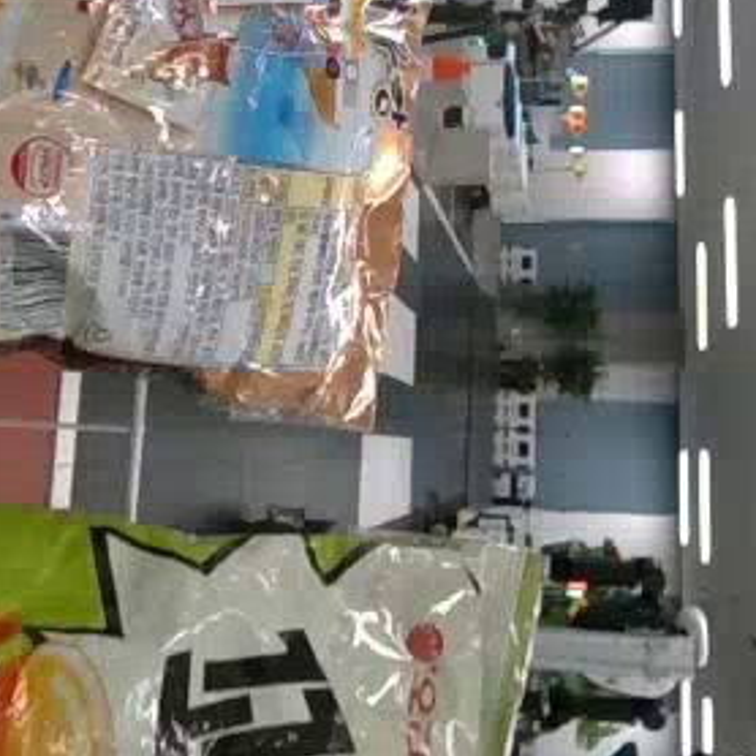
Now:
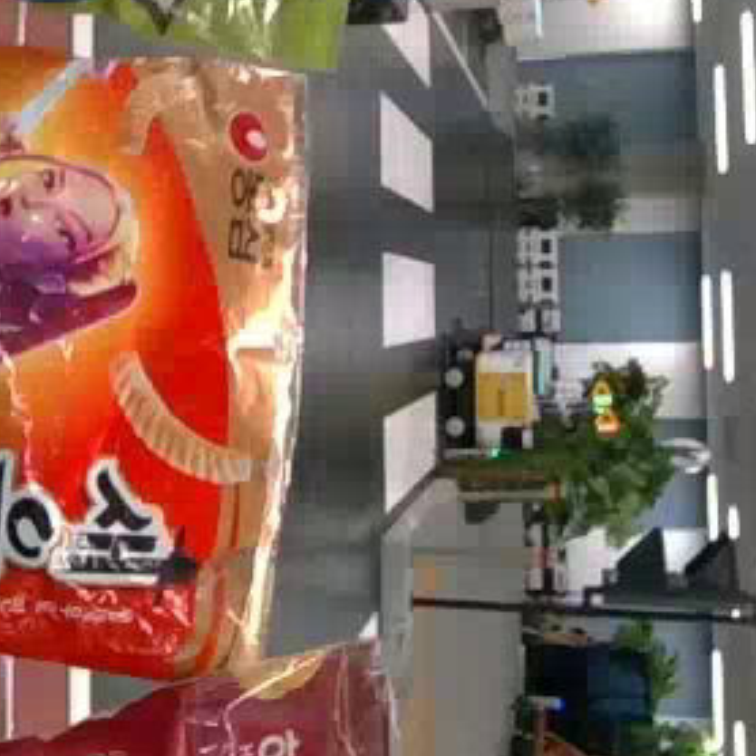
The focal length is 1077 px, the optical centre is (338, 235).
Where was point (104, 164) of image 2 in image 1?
out of view
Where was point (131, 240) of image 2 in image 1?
out of view
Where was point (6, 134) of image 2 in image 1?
out of view
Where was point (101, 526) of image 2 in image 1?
out of view
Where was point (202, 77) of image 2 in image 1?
out of view
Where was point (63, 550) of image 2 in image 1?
out of view
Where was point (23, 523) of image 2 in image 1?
out of view
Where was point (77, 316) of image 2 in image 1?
out of view
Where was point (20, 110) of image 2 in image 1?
out of view
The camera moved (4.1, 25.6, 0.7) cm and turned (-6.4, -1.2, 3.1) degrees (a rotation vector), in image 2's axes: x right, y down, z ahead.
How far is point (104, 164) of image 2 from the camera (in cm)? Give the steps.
Same point in image 1: out of view, so can't triangulate
Depth ~ 26.6 cm
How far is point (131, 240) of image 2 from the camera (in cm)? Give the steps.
Same point in image 1: out of view, so can't triangulate
Depth ~ 26.5 cm
